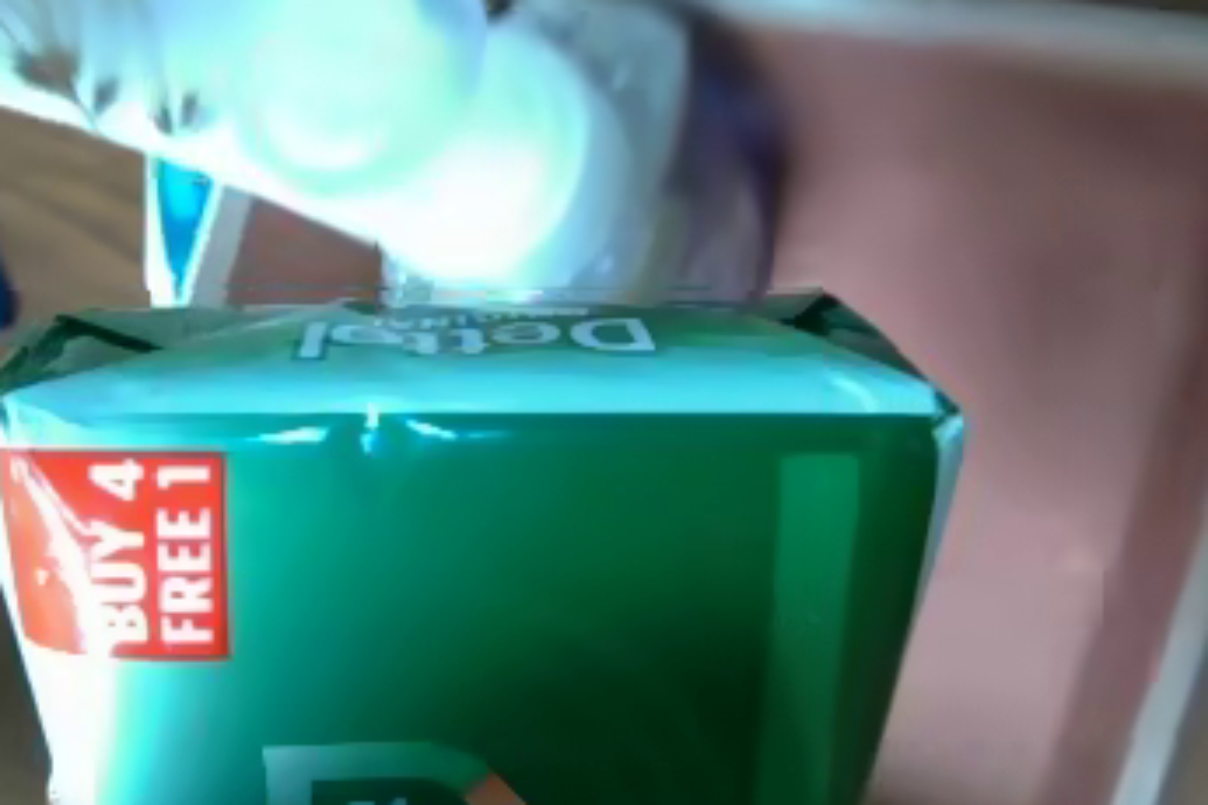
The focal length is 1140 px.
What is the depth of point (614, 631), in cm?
6.3
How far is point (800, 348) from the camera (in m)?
0.07
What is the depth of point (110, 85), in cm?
15.2
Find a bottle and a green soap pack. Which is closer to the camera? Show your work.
Bottle: pixel (453, 145), depth ≈ 16.8 cm
Green soap pack: pixel (488, 684), depth ≈ 6.4 cm
Compare the depths: 6.4 < 16.8
Closer to the camera: green soap pack
